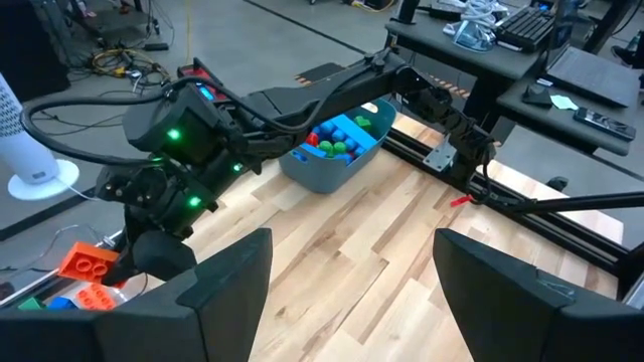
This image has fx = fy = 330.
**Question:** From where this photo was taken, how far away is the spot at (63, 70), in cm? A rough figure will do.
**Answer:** 227 centimeters

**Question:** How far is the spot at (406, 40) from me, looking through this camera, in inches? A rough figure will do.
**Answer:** 43 inches

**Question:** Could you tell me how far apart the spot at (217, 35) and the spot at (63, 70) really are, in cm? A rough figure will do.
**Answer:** 142 centimeters

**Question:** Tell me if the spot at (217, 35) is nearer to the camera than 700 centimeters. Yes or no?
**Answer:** yes

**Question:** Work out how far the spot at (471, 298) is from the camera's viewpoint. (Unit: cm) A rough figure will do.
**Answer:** 8 centimeters

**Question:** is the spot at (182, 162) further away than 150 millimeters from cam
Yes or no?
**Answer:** yes

